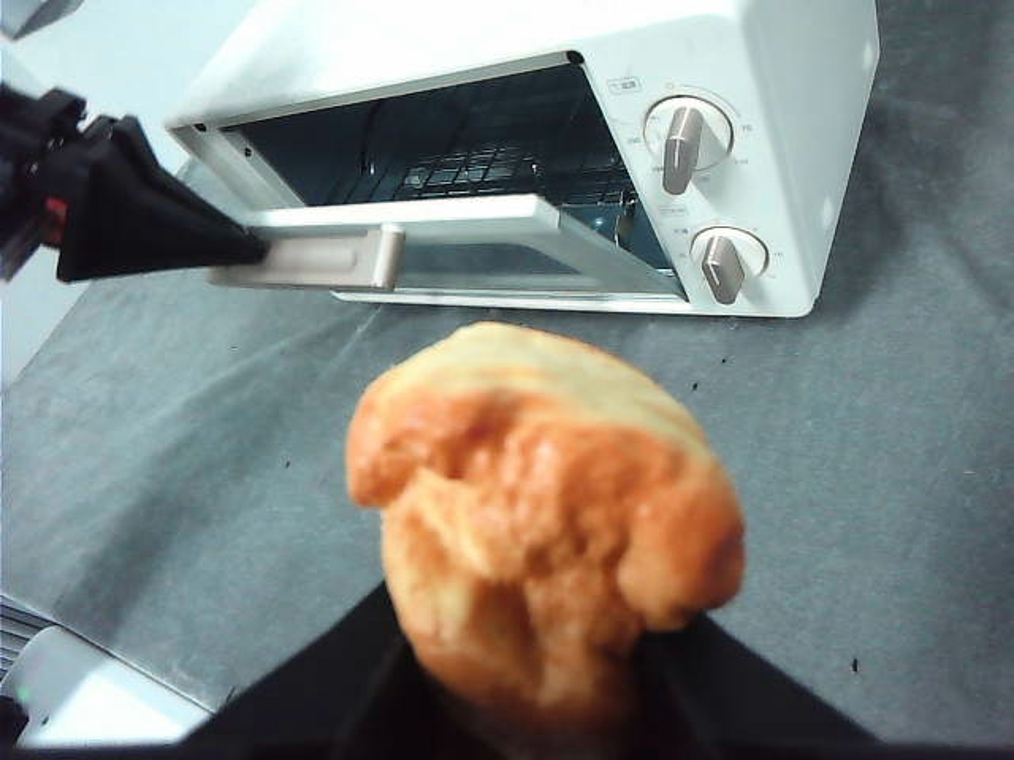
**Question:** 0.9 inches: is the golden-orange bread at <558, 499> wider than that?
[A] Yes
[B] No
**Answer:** [A] Yes

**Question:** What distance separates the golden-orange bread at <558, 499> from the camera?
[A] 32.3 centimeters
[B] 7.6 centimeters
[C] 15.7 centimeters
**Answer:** [B] 7.6 centimeters

